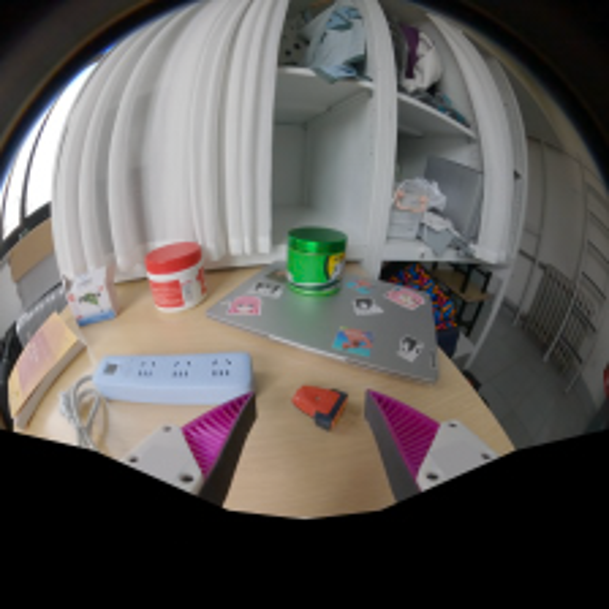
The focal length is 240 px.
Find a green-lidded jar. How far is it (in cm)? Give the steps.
Position in the image: (316, 254)
Edge pixels: (289, 261), (343, 261)
Size in the image = 343 - 289 = 54 px
Actual size ≈ 7.9 cm
Depth = focal length * actual size / size in the image = 240 * 7.9 / 54 = 35.1 cm
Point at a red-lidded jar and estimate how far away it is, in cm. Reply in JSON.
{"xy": [175, 270], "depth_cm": 30.2}
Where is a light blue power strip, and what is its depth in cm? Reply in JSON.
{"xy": [205, 379], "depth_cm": 19.4}
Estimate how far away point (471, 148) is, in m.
0.48
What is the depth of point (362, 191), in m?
0.52
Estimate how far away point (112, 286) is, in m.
0.30
